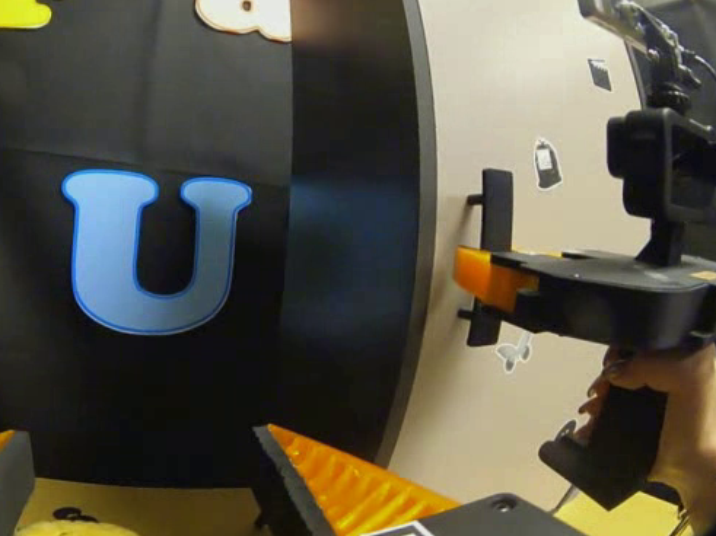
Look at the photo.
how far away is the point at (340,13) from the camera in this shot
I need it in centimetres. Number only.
46.6
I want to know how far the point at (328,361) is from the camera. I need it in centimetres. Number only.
49.0
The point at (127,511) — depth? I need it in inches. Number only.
25.2
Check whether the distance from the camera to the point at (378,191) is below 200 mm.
No.
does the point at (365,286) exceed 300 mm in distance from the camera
Yes.
